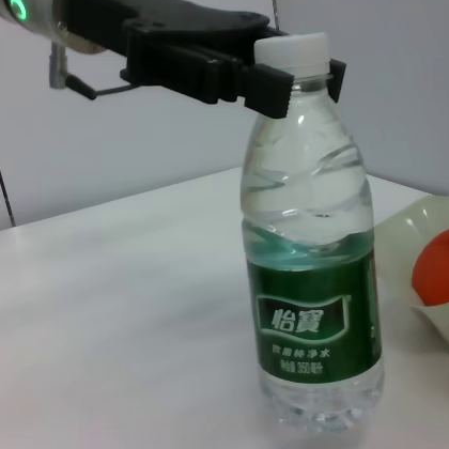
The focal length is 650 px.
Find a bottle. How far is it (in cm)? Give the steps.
Location: (306, 195)
Edges: (244, 238), (372, 230)
Apparent size = √((372 - 244)² + (238 - 230)²) = 128 px
Real size ≈ 6.0 cm
Depth = focal length × real size / apparent size = 650 × 6.0 / 128 = 30.5 cm
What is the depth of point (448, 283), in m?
0.403
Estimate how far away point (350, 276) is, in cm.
29.5
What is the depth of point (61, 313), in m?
0.558
